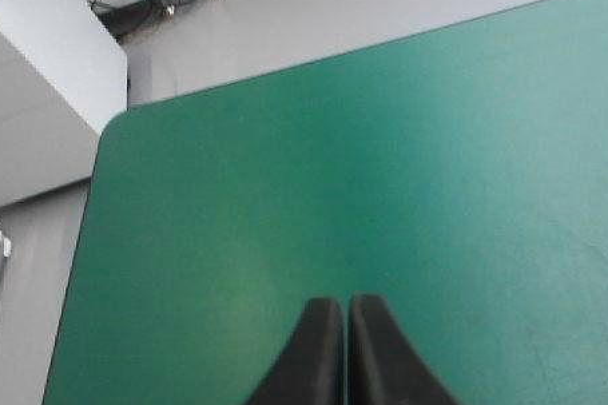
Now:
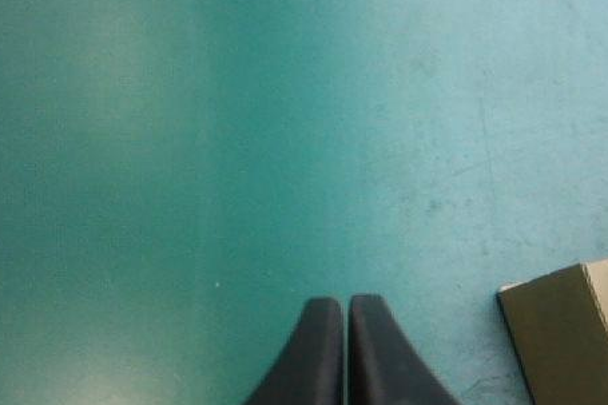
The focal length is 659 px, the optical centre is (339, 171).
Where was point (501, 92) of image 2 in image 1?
[552, 339]
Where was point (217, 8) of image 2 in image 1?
[303, 295]
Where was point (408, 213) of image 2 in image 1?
out of view
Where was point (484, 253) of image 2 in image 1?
out of view
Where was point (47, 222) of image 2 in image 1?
out of view
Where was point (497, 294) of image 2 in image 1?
out of view
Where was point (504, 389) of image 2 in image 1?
out of view
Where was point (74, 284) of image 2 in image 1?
out of view
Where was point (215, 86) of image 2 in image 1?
hidden
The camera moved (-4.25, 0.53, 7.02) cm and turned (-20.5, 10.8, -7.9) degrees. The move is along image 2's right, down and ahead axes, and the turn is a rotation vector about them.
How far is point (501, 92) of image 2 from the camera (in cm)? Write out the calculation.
In image 1: (552, 339)
Lens distortion: small
Corrected for the turn = (552, 339) rotated by (20.5, -10.8, 7.9) degrees = (409, 115)
Disparity in x = 409 - 501 = -92 px
Pixels from centre = 409 - 339 = 70 px
Depth = (focal length * move right - pixels from centre * move ahead) / disparity = (659 * (-4.25) - 70 * 7.02) / (-92) = (-2800.75 - 491.4) / (-92) = -3292.15 / (-92) = 35.8 cm
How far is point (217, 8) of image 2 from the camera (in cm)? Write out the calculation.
In image 1: (303, 295)
Lens distortion: small
Corrected for the turn = (303, 295) rotated by (20.5, -10.8, 7.9) degrees = (174, 42)
Disparity in x = 174 - 217 = -43 px
Pixels from centre = 174 - 339 = -165 px
Depth = (focal length * move right - pixels from centre * move ahead) / disparity = (659 * (-4.25) - (-165) * 7.02) / (-43) = (-2800.75 - (-1158.3)) / (-43) = -1642.45 / (-43) = 38.2 cm
